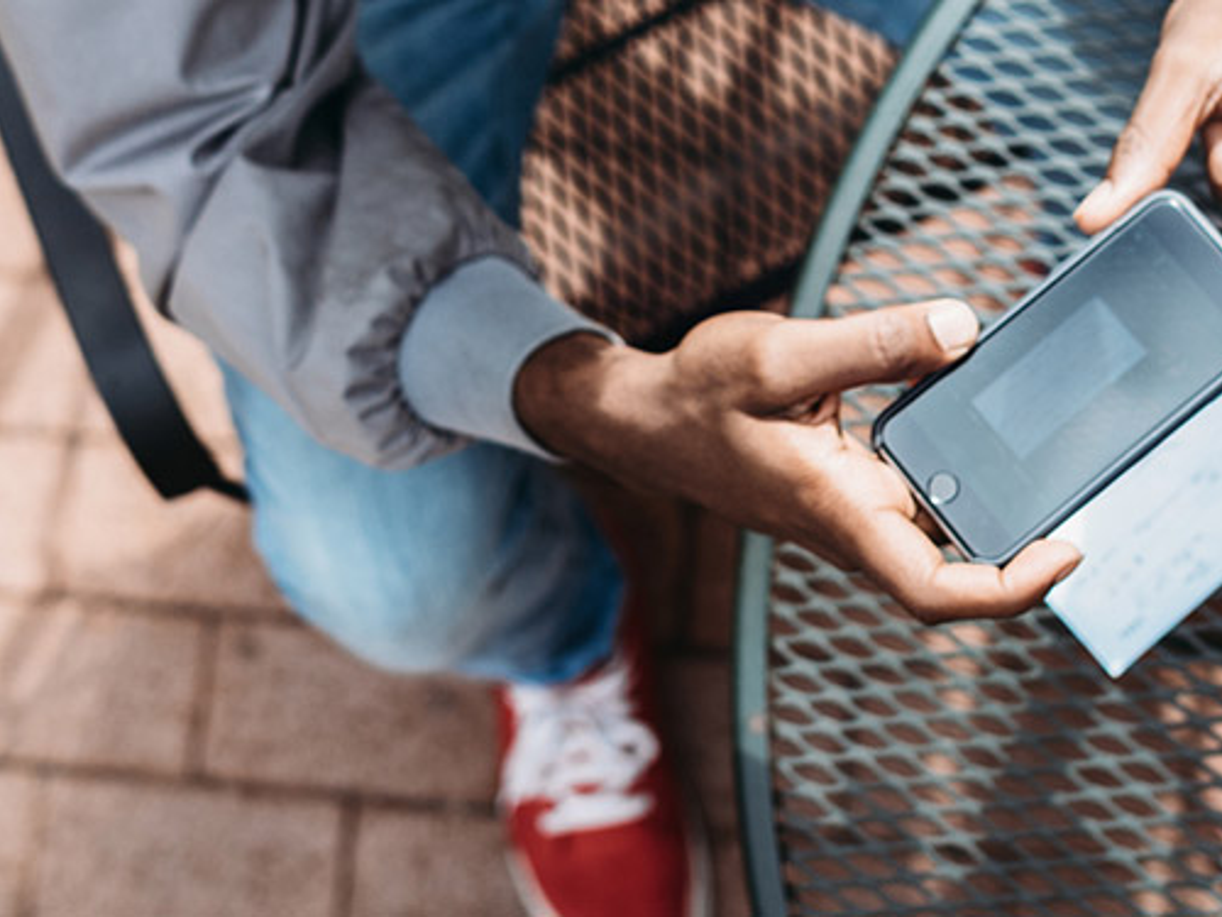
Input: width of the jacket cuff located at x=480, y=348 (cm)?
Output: Close to 7.6 cm.
